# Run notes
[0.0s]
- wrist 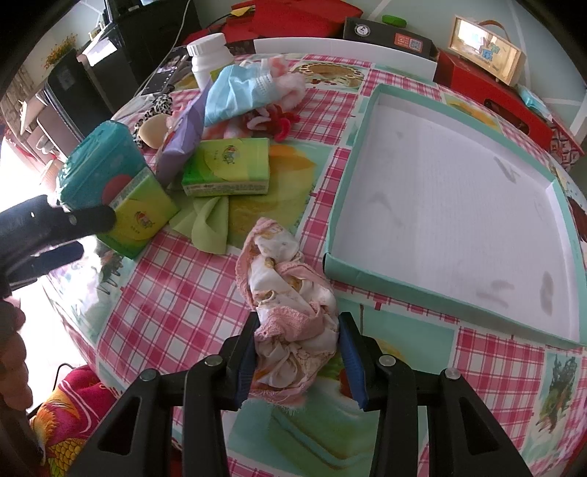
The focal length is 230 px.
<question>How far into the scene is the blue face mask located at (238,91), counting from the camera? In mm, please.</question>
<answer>about 153 mm</answer>
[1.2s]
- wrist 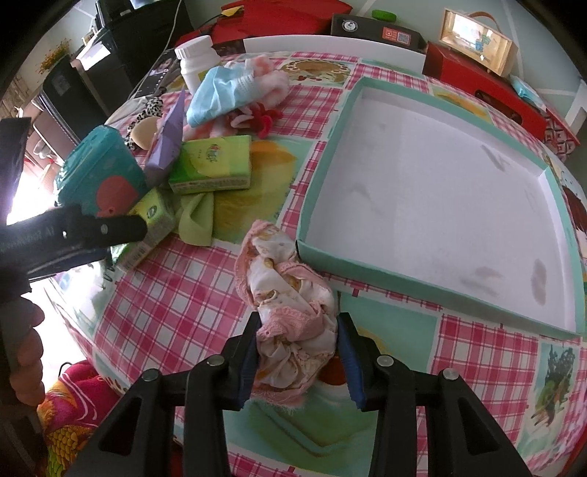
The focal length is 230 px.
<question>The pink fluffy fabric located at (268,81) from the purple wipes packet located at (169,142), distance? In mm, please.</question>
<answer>about 135 mm</answer>
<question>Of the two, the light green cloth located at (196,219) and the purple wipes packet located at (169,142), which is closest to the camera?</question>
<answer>the purple wipes packet</answer>
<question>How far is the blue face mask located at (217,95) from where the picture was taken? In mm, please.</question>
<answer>about 157 mm</answer>
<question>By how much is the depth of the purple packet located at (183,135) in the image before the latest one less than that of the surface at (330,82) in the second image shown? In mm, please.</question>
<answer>130 mm</answer>
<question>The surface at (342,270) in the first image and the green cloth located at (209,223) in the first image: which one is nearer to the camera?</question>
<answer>the surface at (342,270) in the first image</answer>
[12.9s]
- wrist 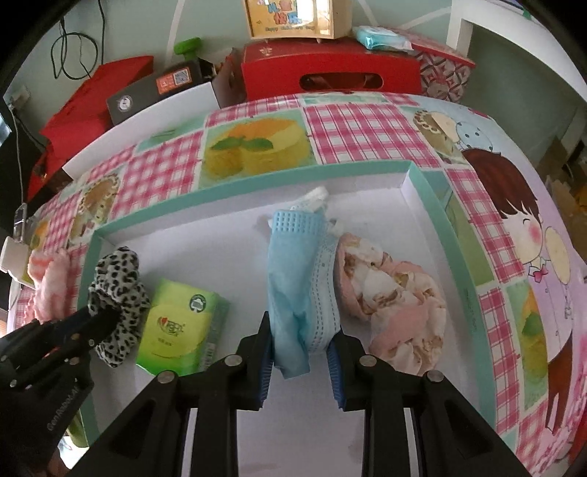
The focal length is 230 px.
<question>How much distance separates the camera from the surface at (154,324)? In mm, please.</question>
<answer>about 115 mm</answer>
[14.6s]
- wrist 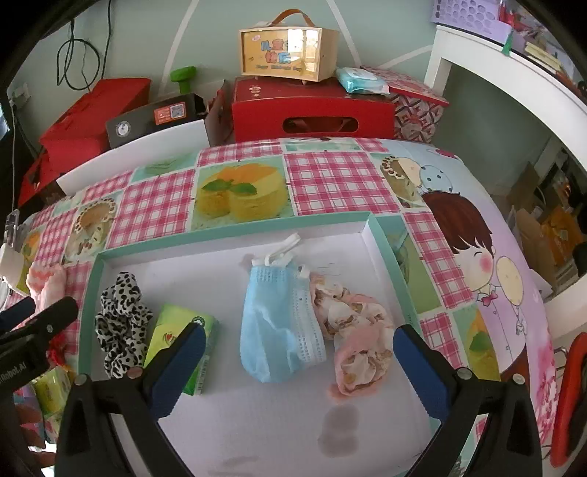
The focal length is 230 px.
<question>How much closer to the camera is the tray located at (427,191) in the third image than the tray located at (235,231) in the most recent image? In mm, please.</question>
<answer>59 mm</answer>
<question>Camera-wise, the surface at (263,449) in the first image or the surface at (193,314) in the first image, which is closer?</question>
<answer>the surface at (263,449) in the first image</answer>
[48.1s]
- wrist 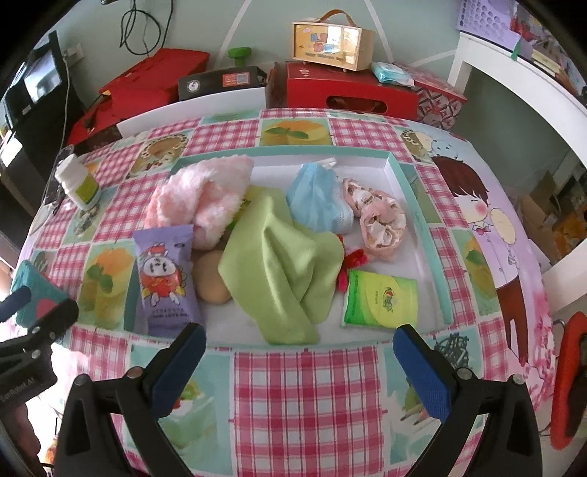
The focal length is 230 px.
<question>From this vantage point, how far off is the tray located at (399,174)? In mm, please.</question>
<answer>about 249 mm</answer>
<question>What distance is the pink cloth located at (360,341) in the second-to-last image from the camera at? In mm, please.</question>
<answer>about 140 mm</answer>
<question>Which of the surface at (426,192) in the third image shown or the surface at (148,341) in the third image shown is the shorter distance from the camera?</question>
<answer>the surface at (148,341) in the third image shown</answer>
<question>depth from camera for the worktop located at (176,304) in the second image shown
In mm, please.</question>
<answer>about 141 mm</answer>
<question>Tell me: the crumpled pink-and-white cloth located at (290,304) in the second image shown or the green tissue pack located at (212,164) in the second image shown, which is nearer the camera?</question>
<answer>the crumpled pink-and-white cloth</answer>
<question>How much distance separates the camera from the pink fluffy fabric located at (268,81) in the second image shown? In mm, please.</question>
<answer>about 183 mm</answer>
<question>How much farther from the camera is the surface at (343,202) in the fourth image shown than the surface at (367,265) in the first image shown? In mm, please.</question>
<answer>112 mm</answer>
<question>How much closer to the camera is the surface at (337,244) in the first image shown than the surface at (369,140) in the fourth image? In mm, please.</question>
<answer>186 mm</answer>
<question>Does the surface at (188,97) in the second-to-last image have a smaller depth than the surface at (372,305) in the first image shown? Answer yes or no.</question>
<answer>no</answer>
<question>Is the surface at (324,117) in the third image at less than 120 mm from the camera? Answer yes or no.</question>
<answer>no</answer>
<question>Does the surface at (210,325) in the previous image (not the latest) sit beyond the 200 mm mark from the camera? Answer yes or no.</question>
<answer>no</answer>
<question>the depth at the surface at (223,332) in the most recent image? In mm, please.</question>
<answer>about 181 mm</answer>
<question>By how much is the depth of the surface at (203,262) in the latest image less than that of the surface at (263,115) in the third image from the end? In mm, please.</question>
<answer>34 mm</answer>
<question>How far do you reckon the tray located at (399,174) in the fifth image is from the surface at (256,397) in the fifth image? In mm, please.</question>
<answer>about 287 mm</answer>
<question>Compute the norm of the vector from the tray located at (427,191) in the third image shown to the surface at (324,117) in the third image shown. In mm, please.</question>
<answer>about 152 mm</answer>
